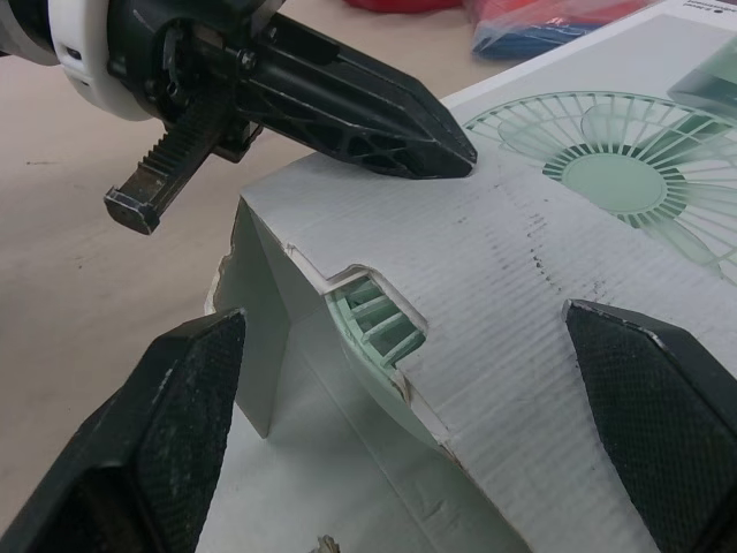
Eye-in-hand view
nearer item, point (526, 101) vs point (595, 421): point (595, 421)
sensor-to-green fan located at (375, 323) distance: 119mm
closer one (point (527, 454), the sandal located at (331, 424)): not in the image
